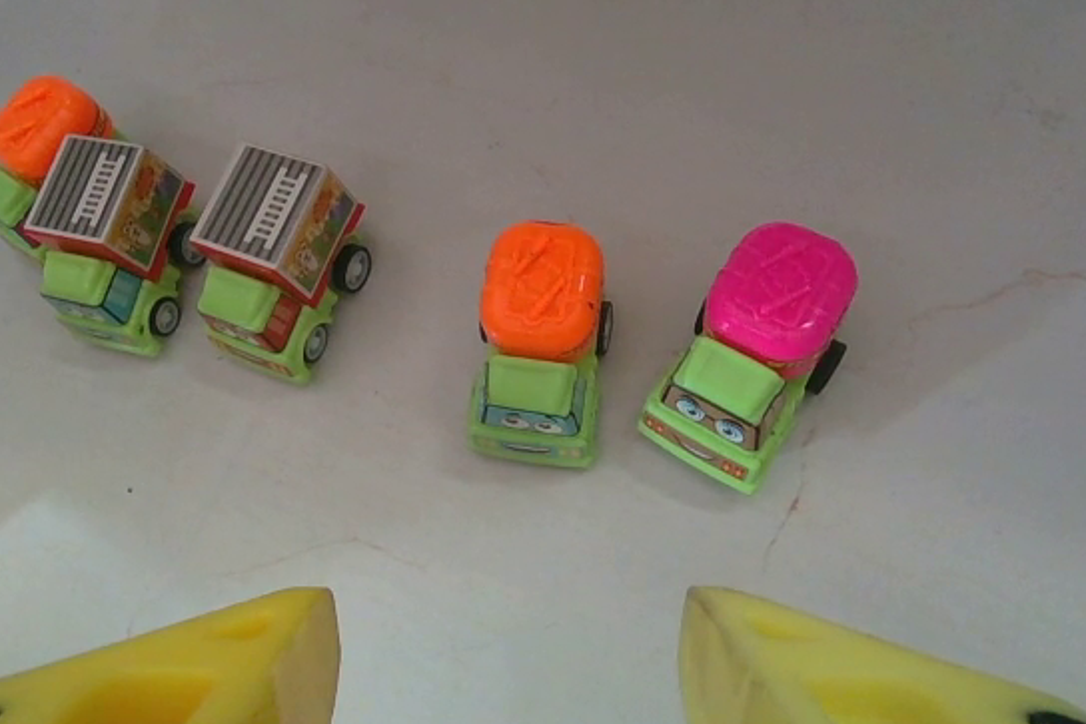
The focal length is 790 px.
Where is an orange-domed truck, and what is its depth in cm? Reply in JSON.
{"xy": [545, 308], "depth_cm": 16.2}
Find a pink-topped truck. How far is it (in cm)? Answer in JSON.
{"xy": [767, 348], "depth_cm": 15.2}
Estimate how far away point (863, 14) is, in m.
0.207
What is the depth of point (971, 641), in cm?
15.7
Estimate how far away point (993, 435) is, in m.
0.168
